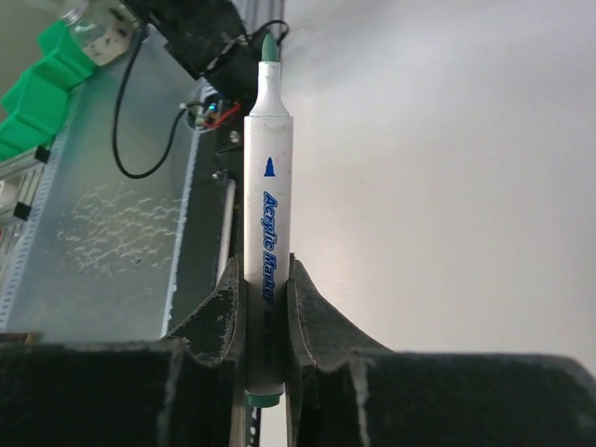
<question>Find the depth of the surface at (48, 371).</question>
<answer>The depth is 32 millimeters.</answer>
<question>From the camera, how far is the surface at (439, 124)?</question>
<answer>That's 389 millimeters.</answer>
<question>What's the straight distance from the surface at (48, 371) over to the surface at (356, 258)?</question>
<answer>It's about 348 millimeters.</answer>
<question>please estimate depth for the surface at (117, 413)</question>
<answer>The depth is 30 millimeters.</answer>
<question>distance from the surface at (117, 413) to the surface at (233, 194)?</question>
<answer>I'd say 451 millimeters.</answer>
